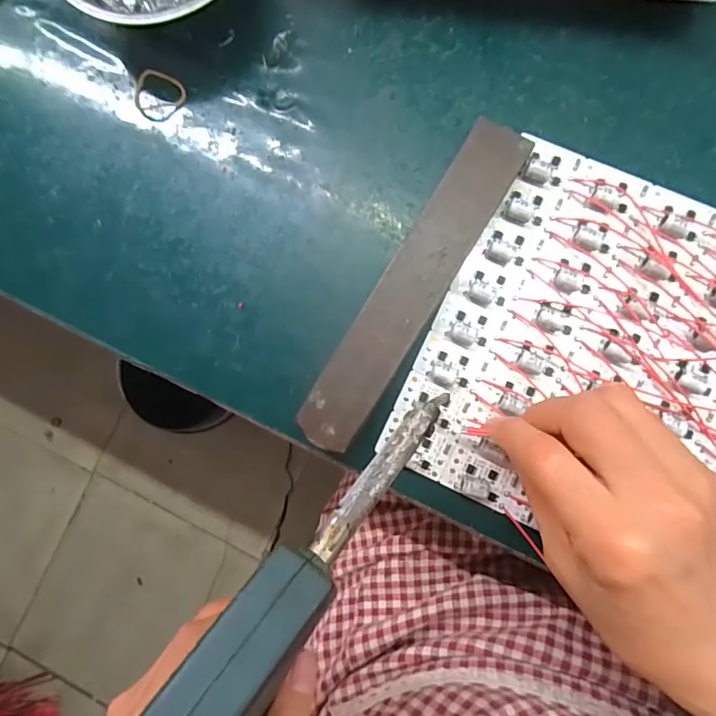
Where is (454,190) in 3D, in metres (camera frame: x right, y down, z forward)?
(0.054, -0.093, 0.270)

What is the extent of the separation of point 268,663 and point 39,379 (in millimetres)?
1069

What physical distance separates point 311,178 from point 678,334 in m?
0.226

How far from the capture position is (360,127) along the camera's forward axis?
0.967ft

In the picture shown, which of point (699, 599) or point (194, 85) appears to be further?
point (194, 85)

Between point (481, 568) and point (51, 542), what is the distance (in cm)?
107.1

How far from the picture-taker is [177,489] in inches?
40.24

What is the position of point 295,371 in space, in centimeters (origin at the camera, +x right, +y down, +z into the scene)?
(-3.7, 0.8, 28.6)

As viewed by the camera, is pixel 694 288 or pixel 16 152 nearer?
pixel 694 288

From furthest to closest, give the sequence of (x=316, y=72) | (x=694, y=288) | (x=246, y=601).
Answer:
(x=316, y=72) > (x=694, y=288) > (x=246, y=601)

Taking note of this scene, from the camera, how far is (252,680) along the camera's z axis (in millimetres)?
158

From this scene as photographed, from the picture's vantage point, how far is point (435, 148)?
288 millimetres

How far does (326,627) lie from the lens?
1.215 ft

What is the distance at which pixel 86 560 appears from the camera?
108.9 centimetres

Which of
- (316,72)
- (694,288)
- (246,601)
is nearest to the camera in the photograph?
(246,601)

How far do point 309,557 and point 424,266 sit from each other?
0.160 m

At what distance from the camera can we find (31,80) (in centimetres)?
31.4

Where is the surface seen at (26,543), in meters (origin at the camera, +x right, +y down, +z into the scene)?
(-0.726, 0.407, 1.074)

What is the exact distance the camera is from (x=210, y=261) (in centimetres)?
29.4

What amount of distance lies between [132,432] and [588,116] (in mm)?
1002

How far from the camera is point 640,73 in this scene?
28.6 cm

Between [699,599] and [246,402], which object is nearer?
[699,599]

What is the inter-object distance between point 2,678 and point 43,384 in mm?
654
